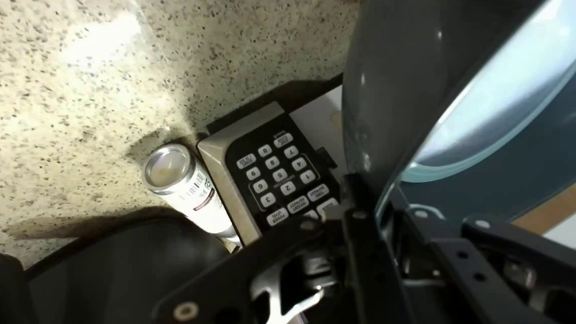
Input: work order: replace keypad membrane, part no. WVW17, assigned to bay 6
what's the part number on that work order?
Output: WVW17
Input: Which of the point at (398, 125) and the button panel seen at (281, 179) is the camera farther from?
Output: the button panel seen at (281, 179)
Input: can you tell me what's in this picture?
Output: a wrist or gripper camera view of a speckled countertop with a small white and silver can next to a device with a black keypad, plus dark gripper parts and a pale blue bowl-like object on the right.
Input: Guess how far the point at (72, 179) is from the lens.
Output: 34.7 cm
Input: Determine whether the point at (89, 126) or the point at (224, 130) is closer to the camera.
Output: the point at (89, 126)
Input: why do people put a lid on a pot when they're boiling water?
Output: it keeps the heat in so the water boils faster.
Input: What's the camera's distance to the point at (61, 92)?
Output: 28.5 cm
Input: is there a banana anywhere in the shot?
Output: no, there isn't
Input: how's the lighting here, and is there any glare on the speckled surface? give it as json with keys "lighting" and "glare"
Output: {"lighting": "uneven, with bright spots and dark shadows", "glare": true}
